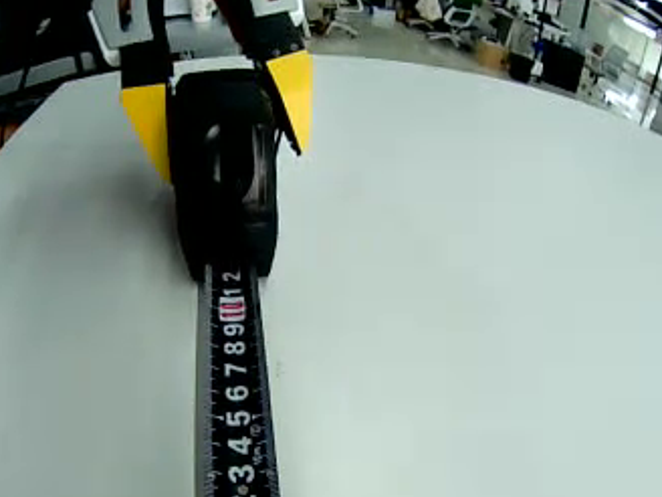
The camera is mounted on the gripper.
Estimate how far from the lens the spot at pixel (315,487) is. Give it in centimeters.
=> 12.5 cm or so.
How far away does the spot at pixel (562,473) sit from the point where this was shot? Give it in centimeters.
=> It's 13.8 cm away.
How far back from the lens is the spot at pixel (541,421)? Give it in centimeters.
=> I'd say 15.6 cm.
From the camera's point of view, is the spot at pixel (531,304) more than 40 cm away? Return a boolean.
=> false
